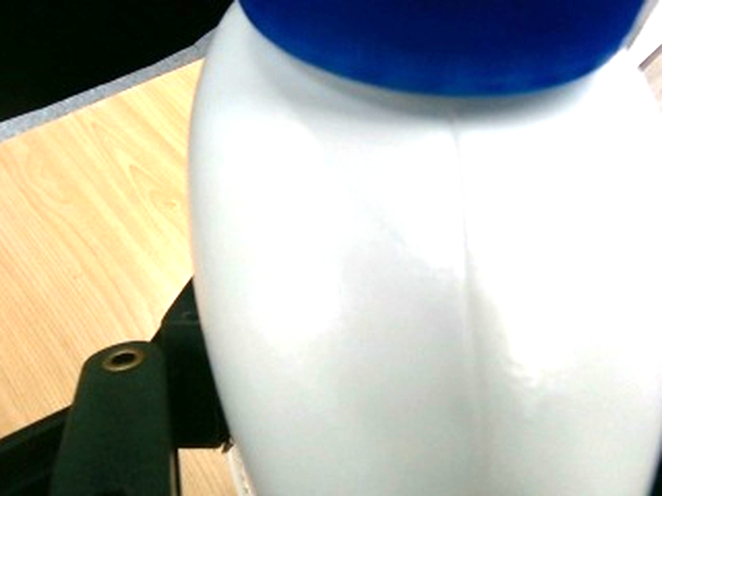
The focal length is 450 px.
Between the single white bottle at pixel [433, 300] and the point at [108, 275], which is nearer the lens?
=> the single white bottle at pixel [433, 300]
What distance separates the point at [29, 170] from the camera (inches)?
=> 15.3 in
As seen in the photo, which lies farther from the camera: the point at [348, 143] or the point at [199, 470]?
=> the point at [199, 470]
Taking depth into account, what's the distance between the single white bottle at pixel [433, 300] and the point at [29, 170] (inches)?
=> 17.2 in
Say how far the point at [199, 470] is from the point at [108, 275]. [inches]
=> 6.2 in
